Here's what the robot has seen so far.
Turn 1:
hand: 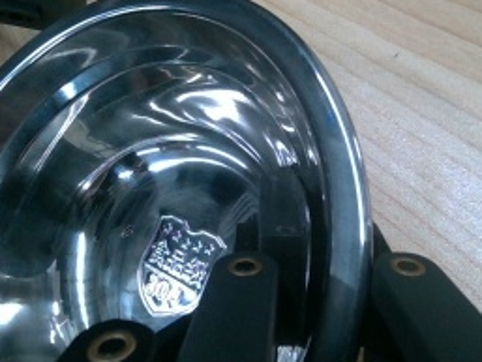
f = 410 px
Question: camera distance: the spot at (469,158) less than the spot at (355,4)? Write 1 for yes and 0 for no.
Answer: 1

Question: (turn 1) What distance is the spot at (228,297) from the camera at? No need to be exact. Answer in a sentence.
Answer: The distance between the lens and the spot at (228,297) is 6 centimeters.

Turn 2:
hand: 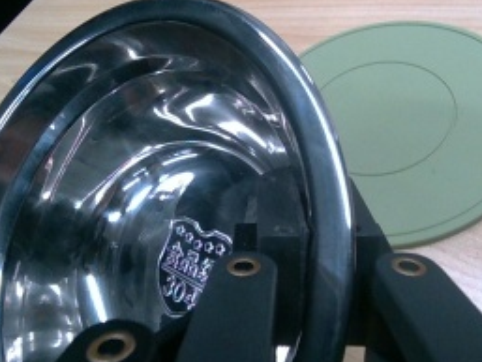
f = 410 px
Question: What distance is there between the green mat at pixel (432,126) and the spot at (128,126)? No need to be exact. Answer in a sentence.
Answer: Going straight from the green mat at pixel (432,126) to the spot at (128,126) covers 15 centimeters.

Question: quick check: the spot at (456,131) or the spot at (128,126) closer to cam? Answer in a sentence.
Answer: Looking at the spot at (456,131) and the spot at (128,126), what sits nearer the lens is the spot at (128,126).

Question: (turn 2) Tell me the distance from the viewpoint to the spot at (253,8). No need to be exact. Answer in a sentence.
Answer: The camera sees the spot at (253,8) at a depth of 34 centimeters.

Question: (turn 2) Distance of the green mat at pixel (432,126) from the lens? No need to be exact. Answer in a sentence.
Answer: From where the picture was taken, the green mat at pixel (432,126) is about 21 centimeters away.

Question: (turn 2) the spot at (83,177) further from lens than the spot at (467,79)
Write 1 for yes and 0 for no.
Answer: 0

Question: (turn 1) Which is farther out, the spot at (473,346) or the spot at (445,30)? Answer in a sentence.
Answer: Measured from the camera, the farther of the spot at (473,346) and the spot at (445,30) is the spot at (445,30).

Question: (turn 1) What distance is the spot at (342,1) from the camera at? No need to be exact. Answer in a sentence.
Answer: Seen from the camera, the spot at (342,1) lies at a depth of 14 centimeters.

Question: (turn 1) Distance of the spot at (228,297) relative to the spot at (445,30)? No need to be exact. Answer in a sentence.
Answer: Taking depth into account, the spot at (445,30) and the spot at (228,297) are 11 centimeters apart.

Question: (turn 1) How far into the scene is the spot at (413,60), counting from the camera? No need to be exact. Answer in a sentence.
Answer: The distance between the lens and the spot at (413,60) is 12 centimeters.

